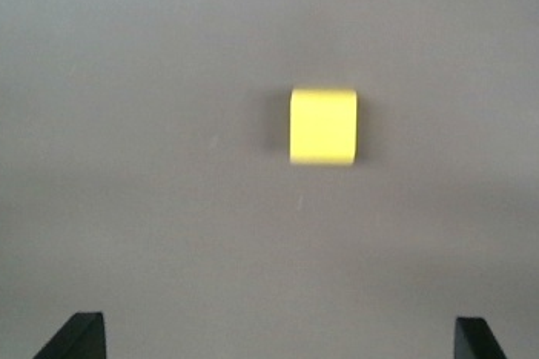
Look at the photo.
- Across, is the yellow block bigger than 3cm? Yes or no?
- Yes
